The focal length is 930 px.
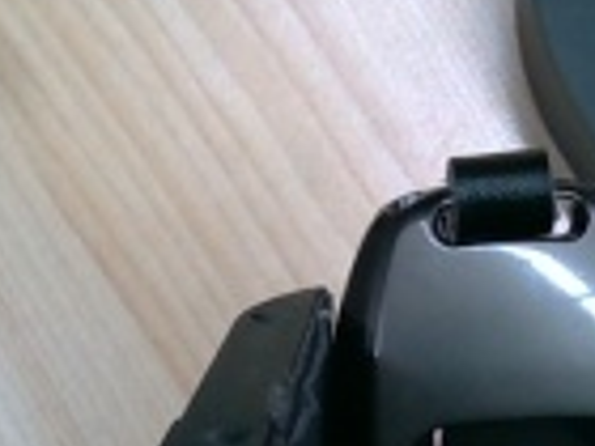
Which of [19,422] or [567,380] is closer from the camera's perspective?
[567,380]

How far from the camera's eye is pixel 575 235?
0.278 feet

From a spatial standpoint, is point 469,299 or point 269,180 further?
point 269,180

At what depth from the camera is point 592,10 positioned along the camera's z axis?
233mm

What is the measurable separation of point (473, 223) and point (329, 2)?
0.17 m

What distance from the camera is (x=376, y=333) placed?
0.09m

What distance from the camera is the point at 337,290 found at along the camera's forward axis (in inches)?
8.90

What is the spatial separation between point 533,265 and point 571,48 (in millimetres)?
163

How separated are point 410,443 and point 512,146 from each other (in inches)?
6.25

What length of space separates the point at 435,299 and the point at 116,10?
18.6 centimetres

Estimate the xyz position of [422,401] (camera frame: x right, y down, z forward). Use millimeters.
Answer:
(11, 16, 81)

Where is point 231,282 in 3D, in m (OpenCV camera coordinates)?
(-0.015, 0.015, 0.230)

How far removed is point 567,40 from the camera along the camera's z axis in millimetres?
232

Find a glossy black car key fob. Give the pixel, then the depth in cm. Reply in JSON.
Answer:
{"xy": [520, 439], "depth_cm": 7.8}

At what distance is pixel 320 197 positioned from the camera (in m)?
0.23

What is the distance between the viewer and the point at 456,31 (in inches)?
9.32

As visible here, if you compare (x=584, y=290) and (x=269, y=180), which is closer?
(x=584, y=290)

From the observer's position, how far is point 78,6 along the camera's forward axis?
251 millimetres
